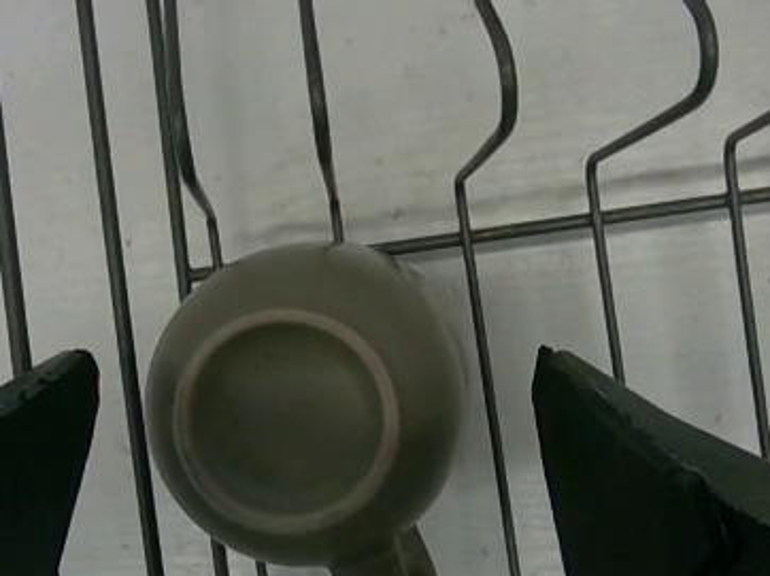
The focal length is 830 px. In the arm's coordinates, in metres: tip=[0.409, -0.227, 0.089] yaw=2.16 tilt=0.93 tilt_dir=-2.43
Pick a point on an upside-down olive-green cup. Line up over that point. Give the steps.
Upside-down olive-green cup: pixel (303, 432)
Spot straight below the gripper: (307, 415)
Offset right in the image ≈ -0.001 m
Offset up in the image ≈ -0.003 m
Image right, in the arm's axes = (cos(yaw), sin(yaw)) = (cos(2.16), sin(2.16)) = (-0.556, 0.831)
Image up, in the arm's axes = (-sin(yaw), cos(yaw)) = (-0.831, -0.556)
Move = offset right × image right + offset up × image up = -0.001 × (-0.556, 0.831) + (-0.003) × (-0.831, -0.556) = (0.003, 0.001) m
Target = tip + move = (0.409, -0.227) + (0.003, 0.001) = (0.412, -0.226) m
Distance to move = √(0.003² + 0.001²) = 0.003 m
Lined up before moving (within 0.02 m)? 0.003 < 0.02, so yes
